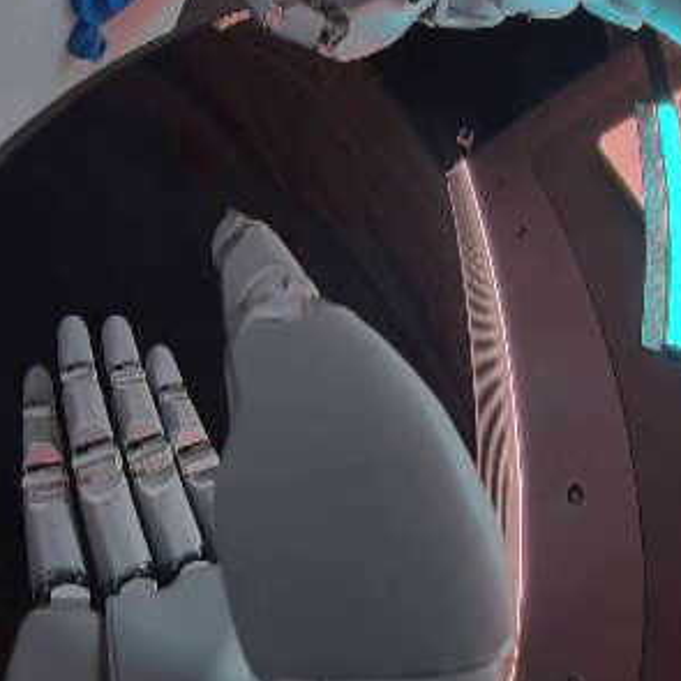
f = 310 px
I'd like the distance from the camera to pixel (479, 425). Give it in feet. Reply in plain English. Around 5.8 feet.
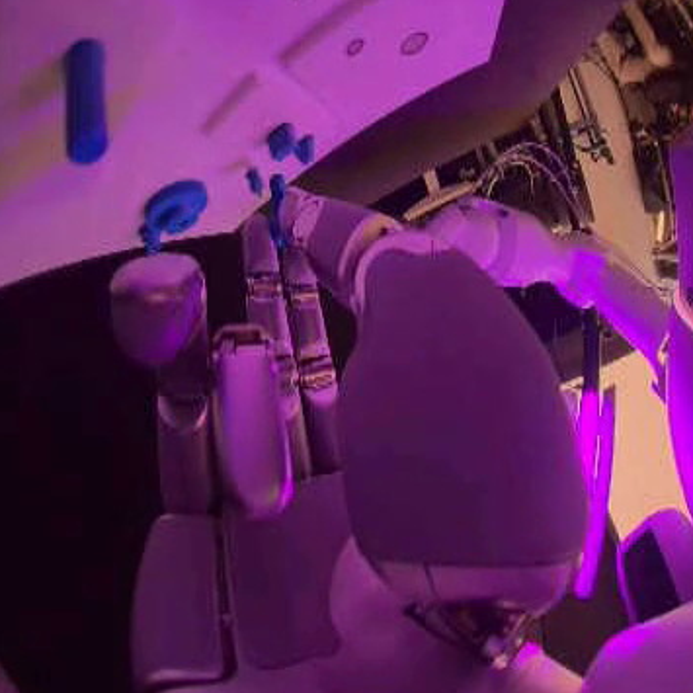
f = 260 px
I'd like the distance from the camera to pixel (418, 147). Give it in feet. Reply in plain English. Around 1.3 feet.
